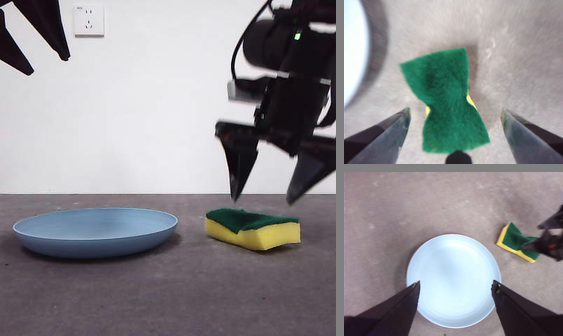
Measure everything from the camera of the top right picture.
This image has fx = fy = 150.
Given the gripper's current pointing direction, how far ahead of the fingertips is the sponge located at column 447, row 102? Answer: 1.8 cm
